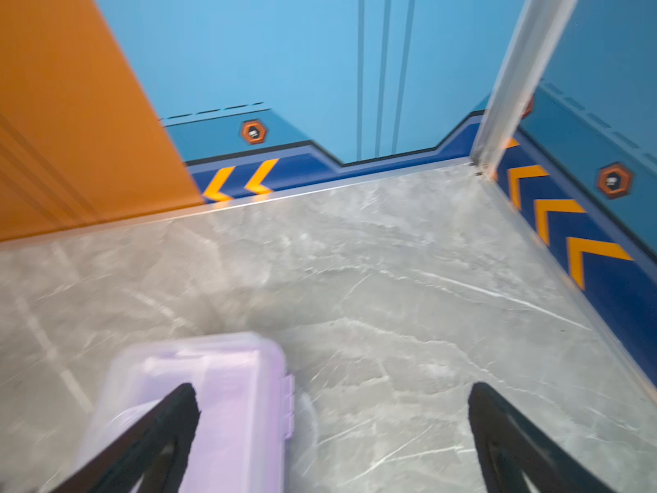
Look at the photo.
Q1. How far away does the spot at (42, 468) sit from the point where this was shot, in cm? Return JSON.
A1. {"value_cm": 32.0}

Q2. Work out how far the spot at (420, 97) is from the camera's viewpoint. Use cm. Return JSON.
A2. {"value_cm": 48.2}

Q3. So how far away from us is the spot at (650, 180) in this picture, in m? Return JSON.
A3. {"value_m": 0.324}

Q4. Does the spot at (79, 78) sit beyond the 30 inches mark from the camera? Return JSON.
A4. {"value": false}

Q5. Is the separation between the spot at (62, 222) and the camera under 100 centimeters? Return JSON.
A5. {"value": true}

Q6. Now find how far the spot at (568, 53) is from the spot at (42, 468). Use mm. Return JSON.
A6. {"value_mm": 836}

